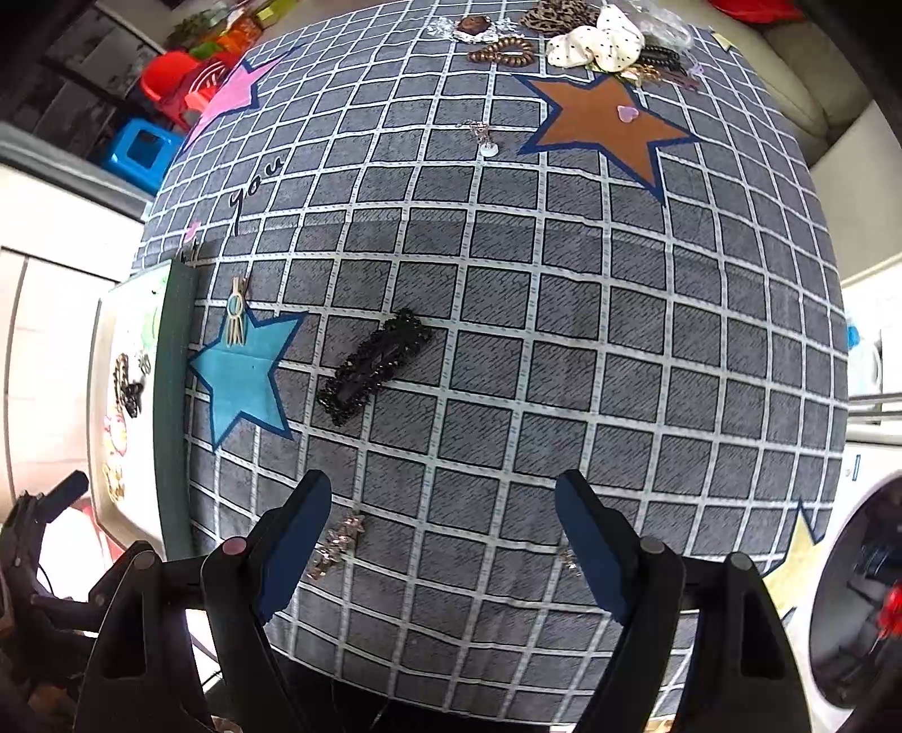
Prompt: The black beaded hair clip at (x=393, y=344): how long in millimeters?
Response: 78 millimetres.

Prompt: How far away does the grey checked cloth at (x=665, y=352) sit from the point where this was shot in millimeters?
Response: 169 millimetres.

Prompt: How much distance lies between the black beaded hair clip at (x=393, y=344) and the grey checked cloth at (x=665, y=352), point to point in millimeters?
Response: 159 millimetres.

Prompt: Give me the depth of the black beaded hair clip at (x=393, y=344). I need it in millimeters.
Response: 198 millimetres.

